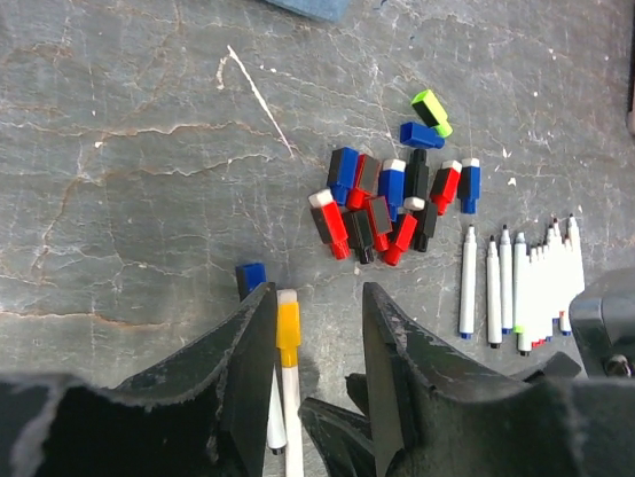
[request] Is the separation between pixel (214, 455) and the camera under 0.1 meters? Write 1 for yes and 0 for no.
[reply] 1
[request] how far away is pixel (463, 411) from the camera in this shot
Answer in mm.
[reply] The depth is 43 millimeters.
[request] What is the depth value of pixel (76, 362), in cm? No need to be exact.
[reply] Pixel (76, 362) sits about 20 centimeters away.
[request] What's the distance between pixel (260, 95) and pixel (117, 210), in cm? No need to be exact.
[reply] 10 centimeters
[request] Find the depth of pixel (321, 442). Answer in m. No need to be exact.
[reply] 0.22 meters from the camera.
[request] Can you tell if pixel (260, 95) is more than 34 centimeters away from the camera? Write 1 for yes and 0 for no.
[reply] 0
